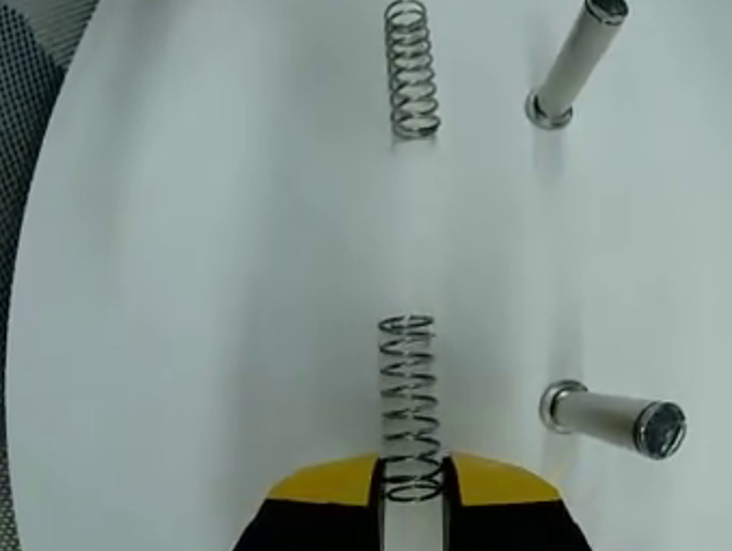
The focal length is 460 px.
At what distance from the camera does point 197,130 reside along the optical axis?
0.491 feet

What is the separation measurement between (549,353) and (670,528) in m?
0.081

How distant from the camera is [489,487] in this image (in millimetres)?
88

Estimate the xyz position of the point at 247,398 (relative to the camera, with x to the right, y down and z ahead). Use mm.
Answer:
(-36, 37, 132)

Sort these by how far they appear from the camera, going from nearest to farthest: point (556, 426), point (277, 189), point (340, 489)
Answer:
1. point (340, 489)
2. point (556, 426)
3. point (277, 189)

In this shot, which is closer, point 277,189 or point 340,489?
point 340,489

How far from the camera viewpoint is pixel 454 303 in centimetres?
13.3

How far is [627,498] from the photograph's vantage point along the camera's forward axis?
0.385ft

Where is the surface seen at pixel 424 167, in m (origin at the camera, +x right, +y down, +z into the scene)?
(0.018, -0.034, 0.142)

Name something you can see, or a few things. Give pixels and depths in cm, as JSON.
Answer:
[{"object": "pin", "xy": [616, 418], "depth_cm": 8.3}]

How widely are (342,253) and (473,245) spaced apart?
1.57 inches

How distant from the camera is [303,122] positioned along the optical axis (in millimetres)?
147

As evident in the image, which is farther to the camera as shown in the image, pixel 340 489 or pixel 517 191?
pixel 517 191

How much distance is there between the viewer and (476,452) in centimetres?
12.4

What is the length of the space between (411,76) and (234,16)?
0.260 ft

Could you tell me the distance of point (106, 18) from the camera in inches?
6.56

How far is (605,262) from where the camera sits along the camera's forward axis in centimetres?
13.2

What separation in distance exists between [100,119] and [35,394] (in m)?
0.109
